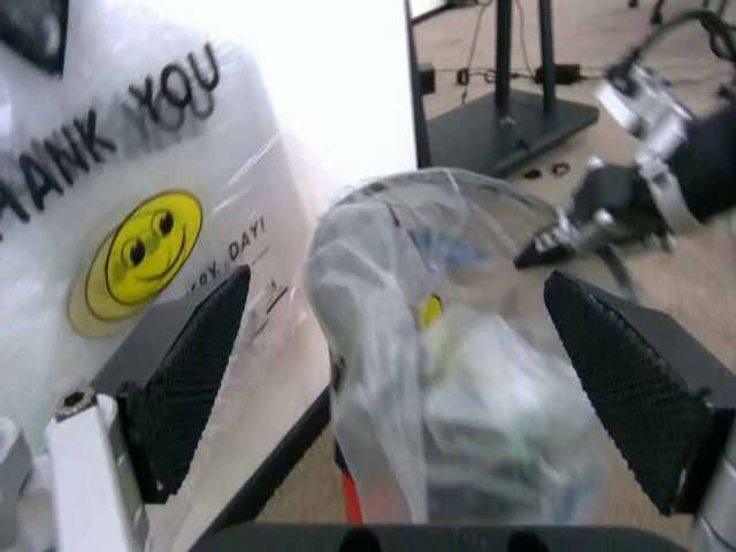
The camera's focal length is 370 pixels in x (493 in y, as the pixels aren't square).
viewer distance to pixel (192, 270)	387 mm
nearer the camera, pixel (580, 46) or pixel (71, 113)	pixel (71, 113)
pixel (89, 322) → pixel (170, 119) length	155 mm
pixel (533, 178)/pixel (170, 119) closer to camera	pixel (170, 119)
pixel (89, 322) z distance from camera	303 mm
